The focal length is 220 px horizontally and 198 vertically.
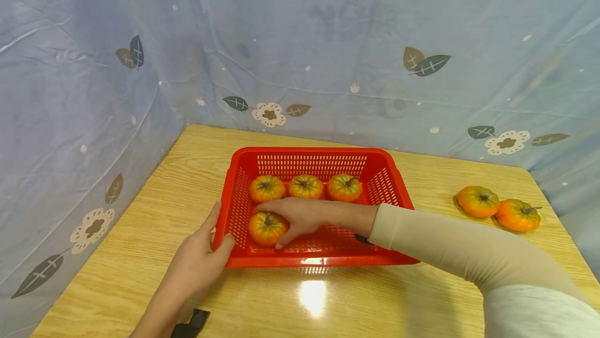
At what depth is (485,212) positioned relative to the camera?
19.01 inches

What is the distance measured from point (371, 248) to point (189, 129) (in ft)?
1.997

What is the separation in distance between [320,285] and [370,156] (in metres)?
0.310

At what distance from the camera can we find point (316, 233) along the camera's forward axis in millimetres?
471

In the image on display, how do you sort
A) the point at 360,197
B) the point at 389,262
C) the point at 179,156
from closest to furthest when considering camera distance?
the point at 389,262
the point at 360,197
the point at 179,156

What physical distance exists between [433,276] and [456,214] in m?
0.180

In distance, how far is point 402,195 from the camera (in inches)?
16.38

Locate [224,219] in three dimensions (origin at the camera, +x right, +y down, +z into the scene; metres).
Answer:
(-0.128, 0.094, 0.375)

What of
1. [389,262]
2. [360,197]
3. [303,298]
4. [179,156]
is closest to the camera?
[303,298]

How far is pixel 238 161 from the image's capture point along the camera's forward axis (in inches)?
17.89

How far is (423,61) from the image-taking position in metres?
0.431

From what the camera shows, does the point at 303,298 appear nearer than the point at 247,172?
Yes

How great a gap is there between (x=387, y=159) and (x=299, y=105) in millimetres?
260

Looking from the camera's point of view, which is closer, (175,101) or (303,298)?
(303,298)

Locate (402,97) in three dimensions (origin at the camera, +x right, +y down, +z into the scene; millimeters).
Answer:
(238, -184, 502)

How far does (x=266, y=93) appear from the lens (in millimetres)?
542

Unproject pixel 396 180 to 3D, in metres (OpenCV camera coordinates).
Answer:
(0.195, 0.024, 0.440)

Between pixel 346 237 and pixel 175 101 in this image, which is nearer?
pixel 346 237

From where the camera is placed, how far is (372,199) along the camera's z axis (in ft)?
1.647

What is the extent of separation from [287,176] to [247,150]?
0.119 metres

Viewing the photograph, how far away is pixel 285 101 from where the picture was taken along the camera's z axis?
552mm

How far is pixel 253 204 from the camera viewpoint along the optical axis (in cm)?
48.1

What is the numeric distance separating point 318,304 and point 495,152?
62.3 cm
